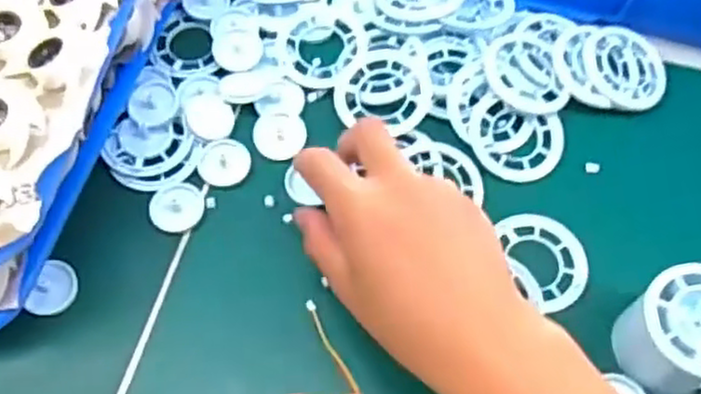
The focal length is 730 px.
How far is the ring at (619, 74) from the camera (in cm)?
45.9
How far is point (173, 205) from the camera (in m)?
0.42
